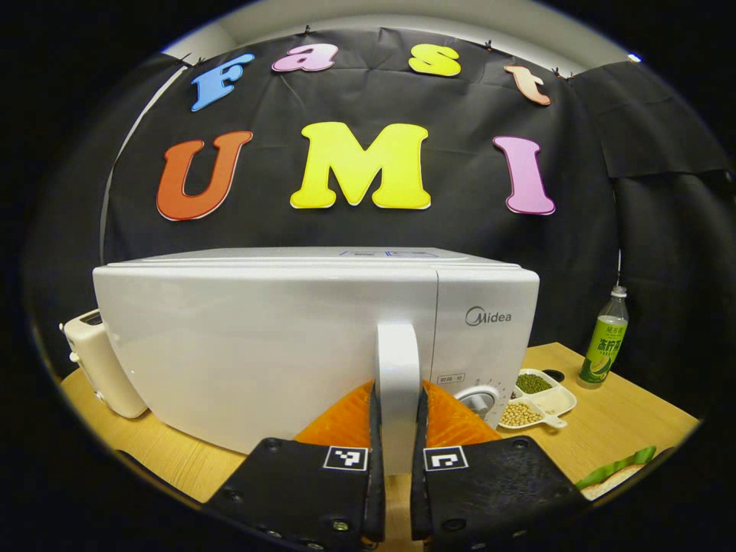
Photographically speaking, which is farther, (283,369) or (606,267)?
(606,267)

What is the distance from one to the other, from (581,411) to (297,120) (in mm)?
913

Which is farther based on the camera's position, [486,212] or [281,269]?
[486,212]

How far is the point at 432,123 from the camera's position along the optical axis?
0.52 metres

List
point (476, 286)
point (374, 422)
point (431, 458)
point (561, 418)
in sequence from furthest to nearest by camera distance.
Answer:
point (561, 418)
point (476, 286)
point (374, 422)
point (431, 458)

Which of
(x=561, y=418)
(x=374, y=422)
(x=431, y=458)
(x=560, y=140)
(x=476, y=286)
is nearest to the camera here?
(x=431, y=458)

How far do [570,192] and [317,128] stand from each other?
2.460 feet

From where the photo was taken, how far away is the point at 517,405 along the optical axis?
25.4 centimetres

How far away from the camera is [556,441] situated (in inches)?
6.54

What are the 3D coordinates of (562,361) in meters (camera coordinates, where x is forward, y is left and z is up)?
(0.360, -0.395, -0.204)

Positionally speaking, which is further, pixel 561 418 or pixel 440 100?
pixel 440 100

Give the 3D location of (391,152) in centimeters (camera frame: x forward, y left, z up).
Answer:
(53.0, -4.7, 34.2)

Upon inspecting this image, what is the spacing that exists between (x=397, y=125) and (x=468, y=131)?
0.641 feet

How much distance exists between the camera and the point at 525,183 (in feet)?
1.68

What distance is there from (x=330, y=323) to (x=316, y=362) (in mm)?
29

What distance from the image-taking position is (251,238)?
1.737 ft

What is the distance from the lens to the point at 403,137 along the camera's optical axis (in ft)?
1.73

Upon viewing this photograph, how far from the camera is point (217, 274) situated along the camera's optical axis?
124mm

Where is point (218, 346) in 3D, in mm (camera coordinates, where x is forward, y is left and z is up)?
(127, 96, -49)

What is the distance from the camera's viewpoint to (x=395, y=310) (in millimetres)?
123

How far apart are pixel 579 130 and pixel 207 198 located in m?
1.22

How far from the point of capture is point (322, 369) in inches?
5.06

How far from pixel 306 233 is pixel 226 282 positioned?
438 millimetres
